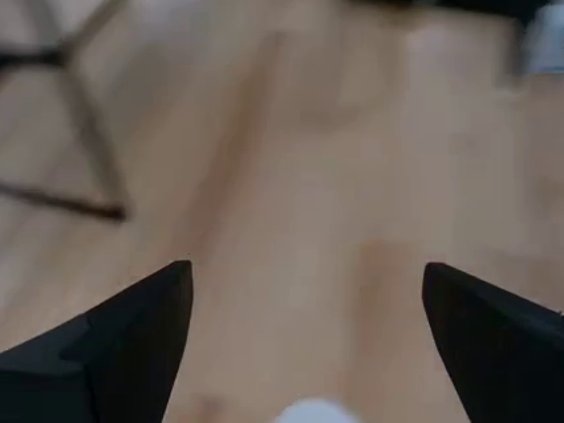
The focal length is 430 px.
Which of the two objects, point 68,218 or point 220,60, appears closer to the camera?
point 68,218

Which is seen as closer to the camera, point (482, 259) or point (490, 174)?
point (482, 259)

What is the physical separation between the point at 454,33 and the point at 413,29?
0.049 meters

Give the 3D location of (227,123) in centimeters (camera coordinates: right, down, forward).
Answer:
(-5.0, -8.1, 39.6)

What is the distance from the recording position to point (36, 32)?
0.218 meters

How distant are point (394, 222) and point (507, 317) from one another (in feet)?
0.885

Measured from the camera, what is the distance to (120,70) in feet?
1.423

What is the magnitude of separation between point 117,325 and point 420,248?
0.290 metres

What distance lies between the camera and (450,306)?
9.4 centimetres

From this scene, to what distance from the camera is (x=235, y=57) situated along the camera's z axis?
45.7cm

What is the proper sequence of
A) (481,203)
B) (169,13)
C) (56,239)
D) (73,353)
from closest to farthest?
(73,353) → (56,239) → (481,203) → (169,13)

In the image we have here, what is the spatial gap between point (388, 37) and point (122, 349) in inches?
19.81

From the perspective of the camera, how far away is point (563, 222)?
35.0 cm

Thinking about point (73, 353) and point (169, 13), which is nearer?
point (73, 353)

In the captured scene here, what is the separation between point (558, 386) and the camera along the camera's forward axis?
2.55 inches

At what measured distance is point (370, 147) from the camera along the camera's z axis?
1.271 feet

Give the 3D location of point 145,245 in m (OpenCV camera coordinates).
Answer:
(-0.101, 0.025, 0.315)

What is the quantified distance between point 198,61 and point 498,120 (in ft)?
1.012

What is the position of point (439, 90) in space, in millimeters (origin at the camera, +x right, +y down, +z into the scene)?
(162, -124, 442)

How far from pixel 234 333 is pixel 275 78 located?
0.268 meters

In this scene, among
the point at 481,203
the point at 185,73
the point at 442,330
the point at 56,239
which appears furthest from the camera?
the point at 185,73

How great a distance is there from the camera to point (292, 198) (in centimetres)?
34.9

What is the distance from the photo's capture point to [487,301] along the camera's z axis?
0.082 meters
